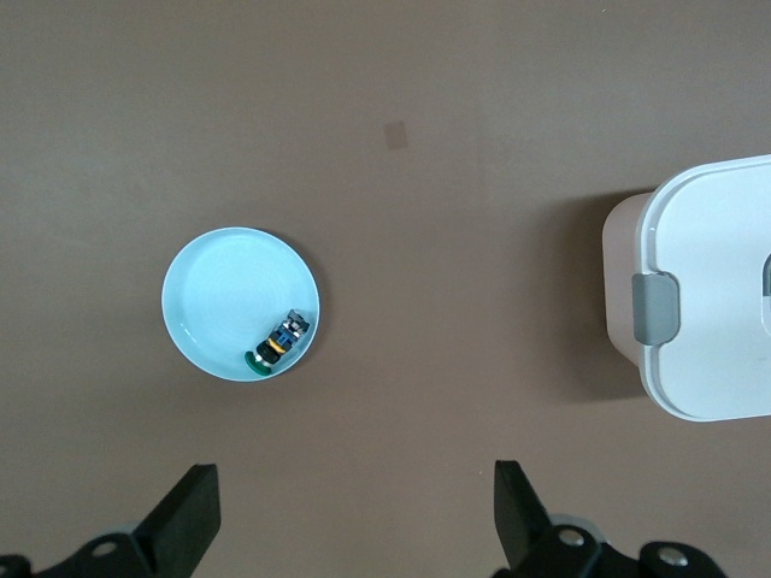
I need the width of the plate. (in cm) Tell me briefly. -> Just about 18.7 centimeters.
